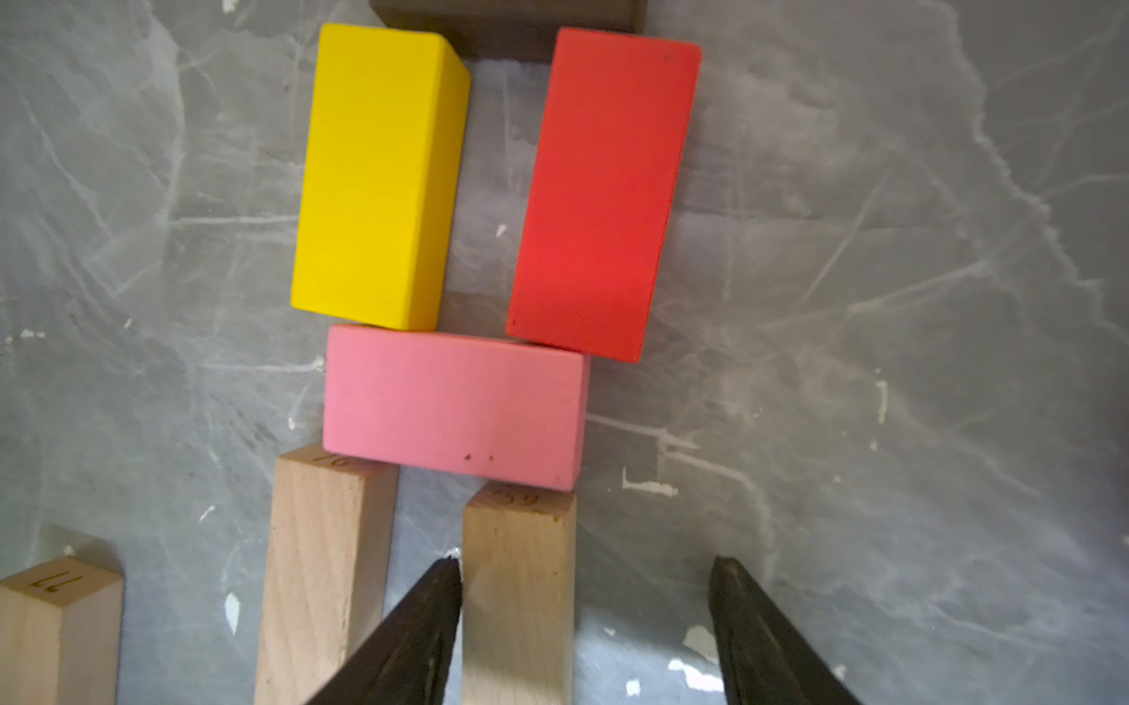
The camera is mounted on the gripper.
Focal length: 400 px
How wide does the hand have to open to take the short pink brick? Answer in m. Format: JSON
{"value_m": 0.028}
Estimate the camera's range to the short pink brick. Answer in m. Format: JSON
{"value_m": 0.087}
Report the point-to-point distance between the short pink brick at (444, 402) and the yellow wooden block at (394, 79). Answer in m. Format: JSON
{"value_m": 0.064}
